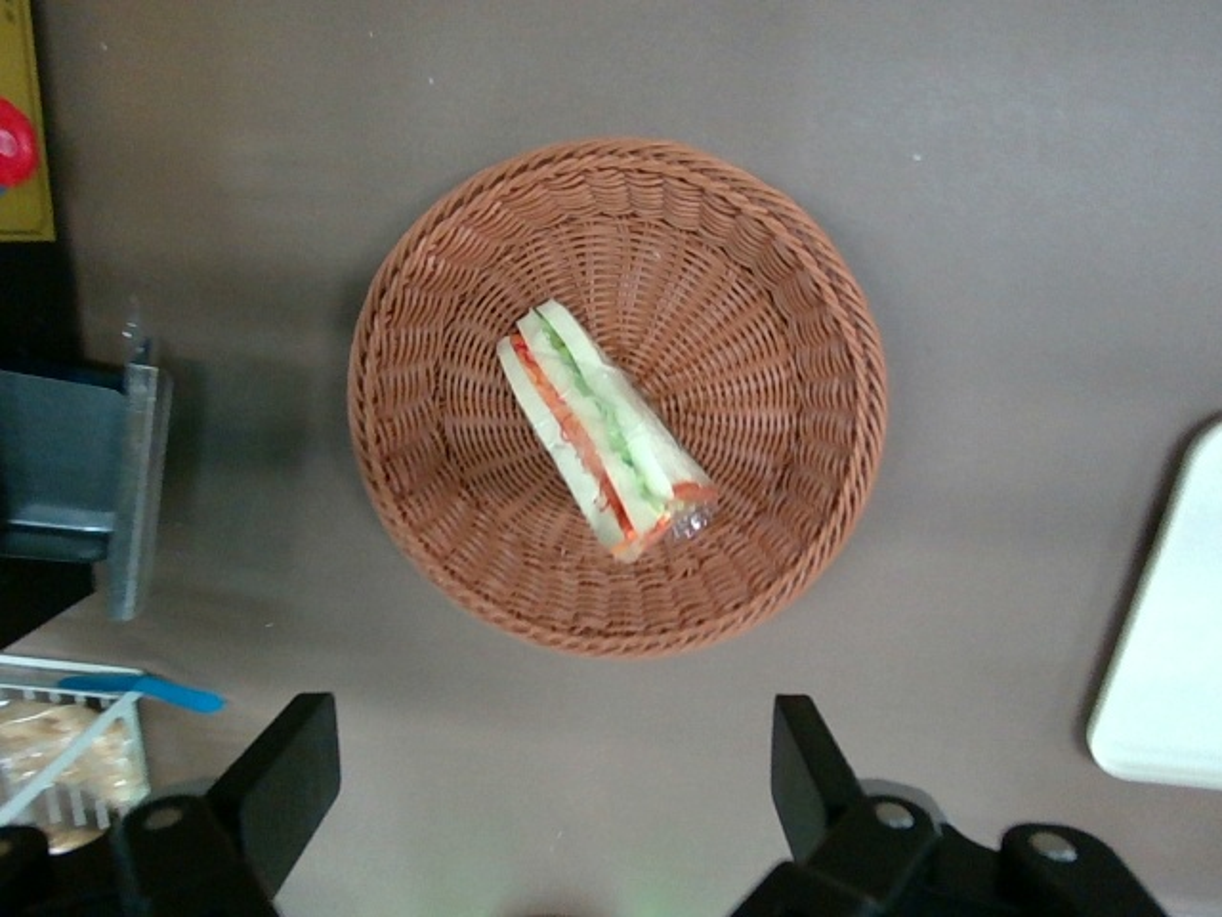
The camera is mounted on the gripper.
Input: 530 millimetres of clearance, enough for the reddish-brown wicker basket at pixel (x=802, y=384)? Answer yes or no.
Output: Yes
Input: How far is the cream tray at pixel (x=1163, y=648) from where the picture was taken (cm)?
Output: 48.9 centimetres
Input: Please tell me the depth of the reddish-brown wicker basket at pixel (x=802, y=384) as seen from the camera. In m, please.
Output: 0.433 metres
